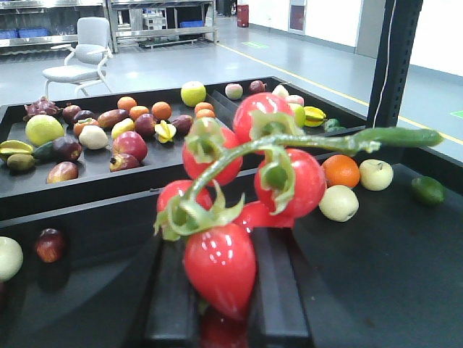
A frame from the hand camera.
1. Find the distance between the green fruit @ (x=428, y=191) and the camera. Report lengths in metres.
about 0.854 metres
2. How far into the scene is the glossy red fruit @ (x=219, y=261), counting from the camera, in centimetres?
about 8.9 centimetres
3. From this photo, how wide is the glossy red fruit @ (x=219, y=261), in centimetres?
about 1.7 centimetres
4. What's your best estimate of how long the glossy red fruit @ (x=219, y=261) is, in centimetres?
about 2.4 centimetres
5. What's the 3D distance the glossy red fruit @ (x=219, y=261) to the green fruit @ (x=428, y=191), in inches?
about 35.8 inches
